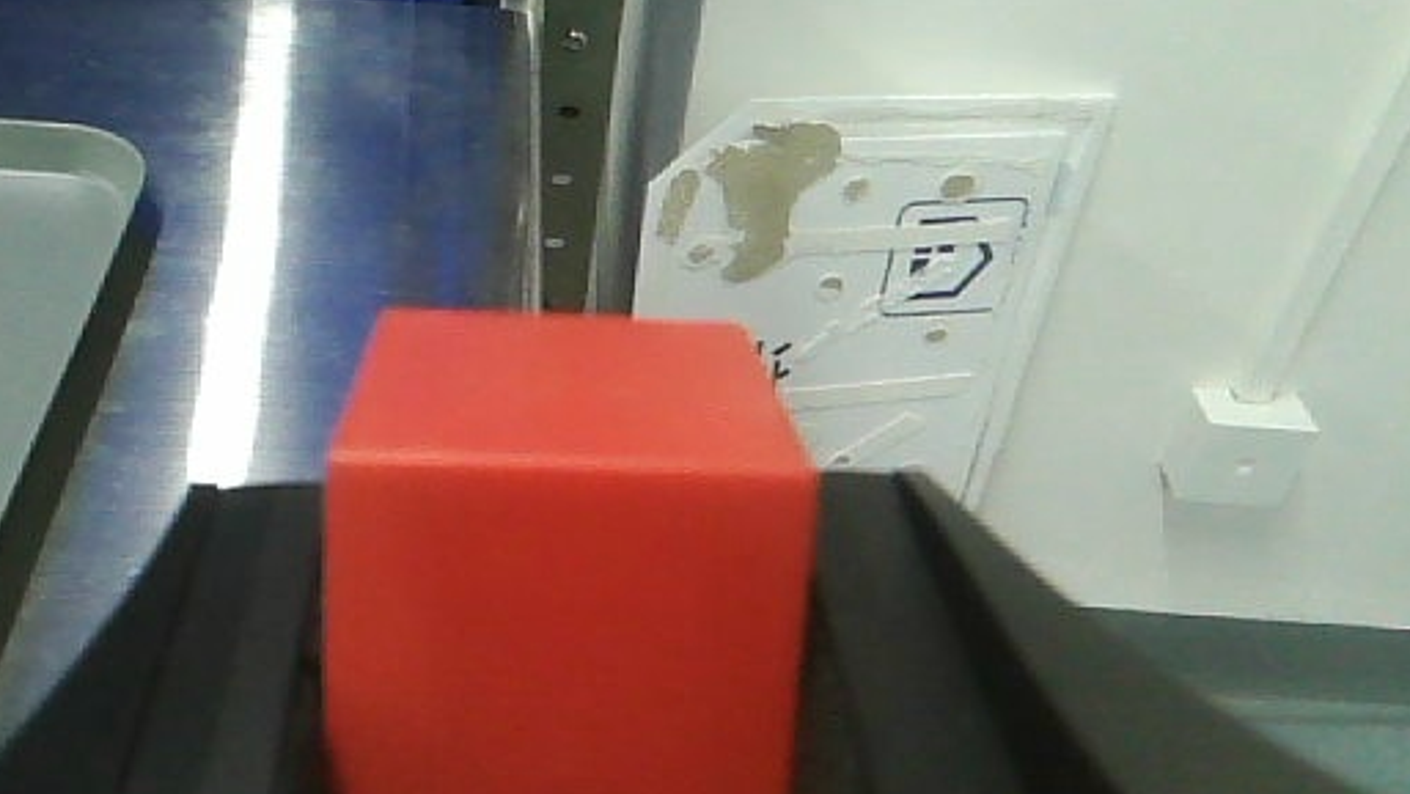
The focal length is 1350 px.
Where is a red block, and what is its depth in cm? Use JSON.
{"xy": [573, 495], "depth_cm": 8.8}
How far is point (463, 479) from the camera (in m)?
0.088
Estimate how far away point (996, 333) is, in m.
1.003
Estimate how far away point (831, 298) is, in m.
0.958
